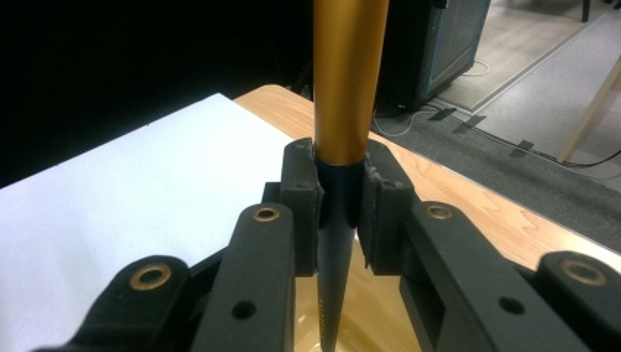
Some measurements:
<question>Distance between the golden wooden handle at (350, 72) and point (551, 170) please
Measure in cm.</question>
<answer>157.3 cm</answer>
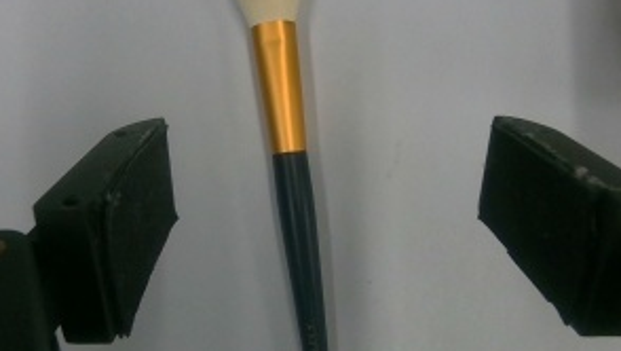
<question>Distance between the brush at (288, 106) and point (476, 237) please
Measure in cm.</question>
<answer>8.4 cm</answer>
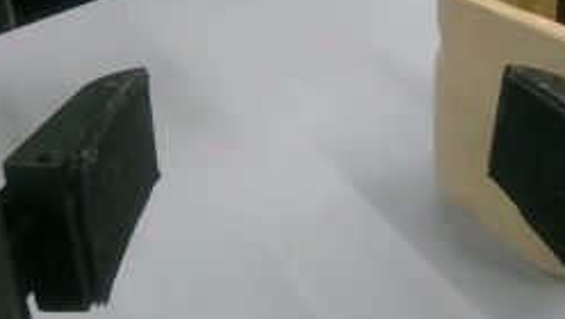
<question>Distance between point (260, 283) and point (292, 55) please
Measure in cm.</question>
<answer>18.8 cm</answer>
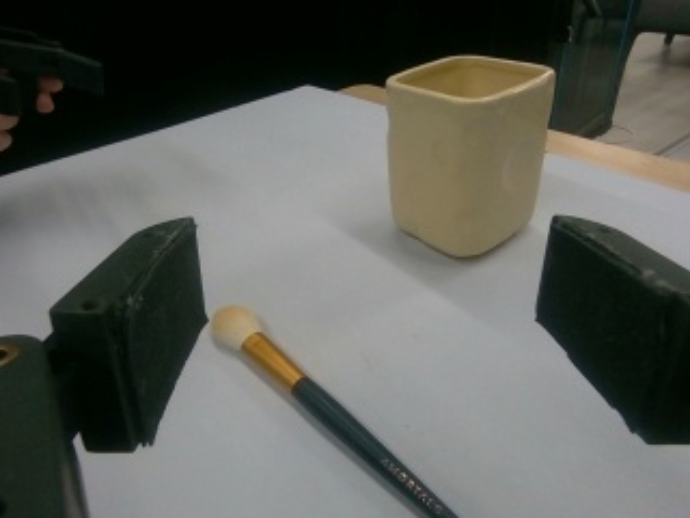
<question>Distance between the cream square cup at (466, 154) and the makeup brush at (324, 413) please
Measure in cm.</question>
<answer>16.2 cm</answer>
